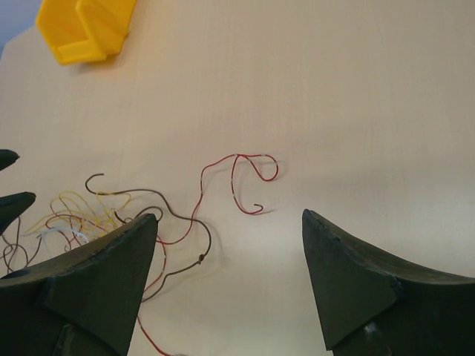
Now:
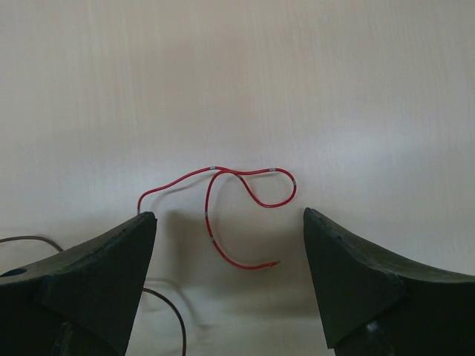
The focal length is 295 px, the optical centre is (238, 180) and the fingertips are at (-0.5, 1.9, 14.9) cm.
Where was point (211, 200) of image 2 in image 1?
[237, 177]
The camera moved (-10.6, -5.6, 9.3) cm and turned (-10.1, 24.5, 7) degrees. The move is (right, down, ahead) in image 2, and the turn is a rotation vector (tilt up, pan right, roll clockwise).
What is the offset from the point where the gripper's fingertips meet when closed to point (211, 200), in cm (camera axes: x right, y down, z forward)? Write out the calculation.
Match in image 1: (237, 177)
Lens distortion: small
With the camera's turn undone = (237, 177) rotated by (10.1, -24.5, -7) degrees = (97, 129)
Shift in x = 97 − 211 = -114 px
Pixels from centre = 97 − 238 = -141 px
Depth = (focal length × move right − pixels from centre × move ahead) ÷ shift = (295 × (-10.6) − (-141) × 9.3) ÷ (-114) = (-3127 − (-1311.3)) ÷ (-114) = -1815.7 ÷ (-114) = 15.9 cm
Right of the camera = (x − centre x) × depth ÷ focal length = (211 − 238) × 15.9 ÷ 295 = -1.5 cm
Down from the camera = (y − centre y) × depth ÷ focal length = (200 − 180) × 15.9 ÷ 295 = 1.1 cm
Offset = (right, down, depth) − fingertips = (-1.5, 1.1, 15.9) − (-0.5, 1.9, 14.9) = (-1.0, -0.8, 1.0) cm
Would the fingertips close on that exact spot? maybe
